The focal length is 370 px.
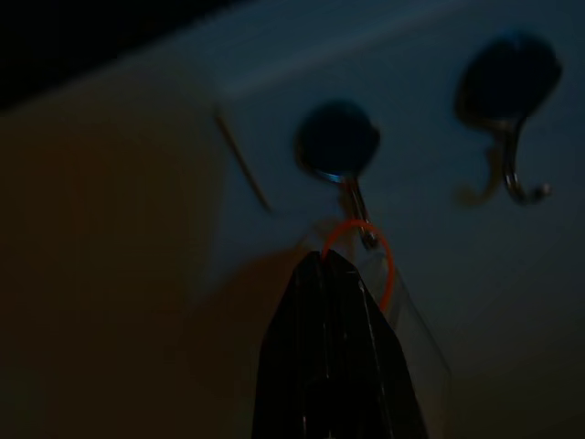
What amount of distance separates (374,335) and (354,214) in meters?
0.04

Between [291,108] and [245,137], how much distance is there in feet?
0.05

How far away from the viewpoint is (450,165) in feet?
0.36

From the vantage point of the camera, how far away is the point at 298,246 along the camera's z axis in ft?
0.40

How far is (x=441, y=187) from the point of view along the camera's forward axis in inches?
4.43

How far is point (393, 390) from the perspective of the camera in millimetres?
67

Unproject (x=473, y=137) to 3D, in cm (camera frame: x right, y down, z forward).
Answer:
(5.1, -2.4, 10.3)

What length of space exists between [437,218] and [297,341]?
68 millimetres

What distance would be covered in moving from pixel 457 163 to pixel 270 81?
0.195ft

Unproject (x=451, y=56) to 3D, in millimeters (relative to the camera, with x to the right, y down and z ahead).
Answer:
(40, -42, 92)

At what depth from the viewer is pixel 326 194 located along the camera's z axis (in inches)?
4.24

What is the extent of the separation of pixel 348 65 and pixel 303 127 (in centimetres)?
2.0

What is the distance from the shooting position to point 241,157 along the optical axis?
0.11 meters

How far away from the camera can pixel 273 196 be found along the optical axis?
115mm

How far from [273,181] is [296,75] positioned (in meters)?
0.03

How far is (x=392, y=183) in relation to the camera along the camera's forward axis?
0.11 m

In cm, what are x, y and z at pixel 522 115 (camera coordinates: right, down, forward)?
(6.1, -2.8, 9.6)

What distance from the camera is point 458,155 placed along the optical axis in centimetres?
10.7
